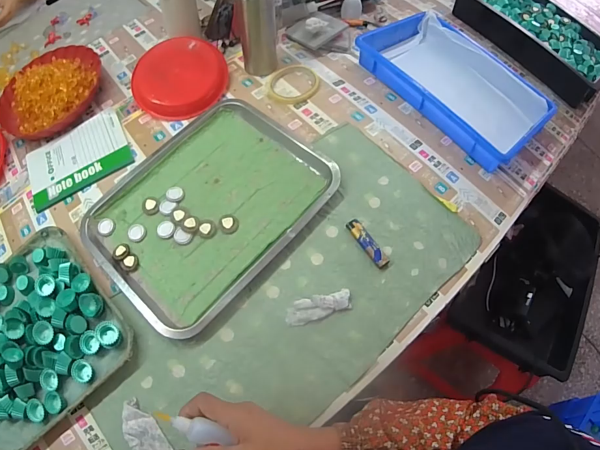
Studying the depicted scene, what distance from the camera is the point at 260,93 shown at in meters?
0.704

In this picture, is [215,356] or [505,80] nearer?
[215,356]

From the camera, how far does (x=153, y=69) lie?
2.183 feet

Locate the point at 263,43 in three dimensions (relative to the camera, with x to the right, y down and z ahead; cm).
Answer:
(-6.7, -32.4, 66.8)

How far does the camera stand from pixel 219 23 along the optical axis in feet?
2.346

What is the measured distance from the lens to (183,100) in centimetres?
66.9

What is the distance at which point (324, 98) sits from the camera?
0.700 meters

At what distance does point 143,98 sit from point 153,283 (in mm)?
349

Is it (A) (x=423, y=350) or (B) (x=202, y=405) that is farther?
(A) (x=423, y=350)

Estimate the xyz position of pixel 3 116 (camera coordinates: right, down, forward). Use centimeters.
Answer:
(-59.3, -20.1, 61.7)

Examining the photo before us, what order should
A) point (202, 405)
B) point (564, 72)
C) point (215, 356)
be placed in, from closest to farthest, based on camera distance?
1. point (202, 405)
2. point (215, 356)
3. point (564, 72)

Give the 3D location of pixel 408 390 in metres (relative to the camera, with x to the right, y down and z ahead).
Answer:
(0.337, 0.525, 1.157)

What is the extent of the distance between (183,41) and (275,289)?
19.59 inches

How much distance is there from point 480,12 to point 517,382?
916 mm

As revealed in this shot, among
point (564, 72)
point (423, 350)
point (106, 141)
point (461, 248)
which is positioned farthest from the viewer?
point (423, 350)

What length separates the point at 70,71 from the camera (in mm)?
662

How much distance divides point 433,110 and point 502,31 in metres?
0.395

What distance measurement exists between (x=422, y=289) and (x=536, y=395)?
1.059 m

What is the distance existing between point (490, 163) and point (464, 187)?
6.6 centimetres

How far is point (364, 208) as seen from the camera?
59.9 cm

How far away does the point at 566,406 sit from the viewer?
1.023 metres

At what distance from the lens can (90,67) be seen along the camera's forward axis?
726 millimetres

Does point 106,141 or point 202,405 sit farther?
point 106,141
